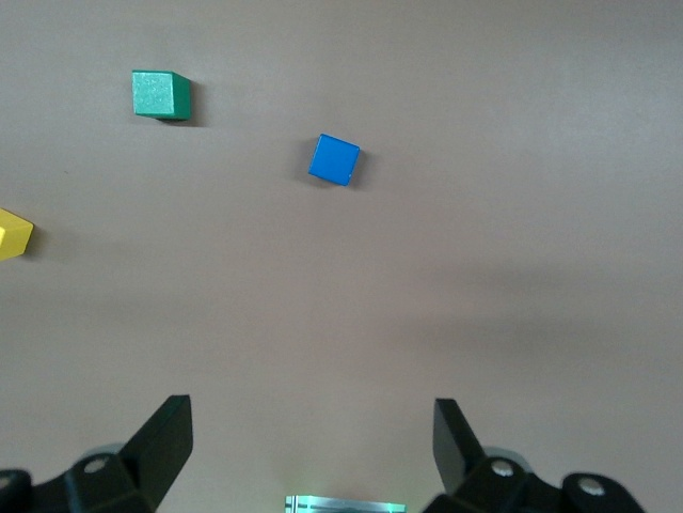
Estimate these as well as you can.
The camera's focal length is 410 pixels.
which one is more distant the surface at [195, 71] or the surface at [208, 422]
=> The surface at [208, 422].
Report the depth value at the surface at [327, 404].
=> Roughly 0.629 m.
how far away is the surface at [375, 131] from the camera in this shot
=> Roughly 0.534 m.
Find the distance between the surface at [437, 490] and the camera.
=> Roughly 0.663 m.
What's the spatial distance between the surface at [327, 404] and the surface at [225, 29]?
=> Roughly 0.534 m.
camera to the surface at [225, 29] distance pls
=> Roughly 0.507 m.
Please compute the straight-line distance between the surface at [375, 131] and the surface at [408, 402].
=> Roughly 0.397 m.
Looking at this photo, what's the depth of the surface at [408, 402]?
=> Roughly 0.626 m.
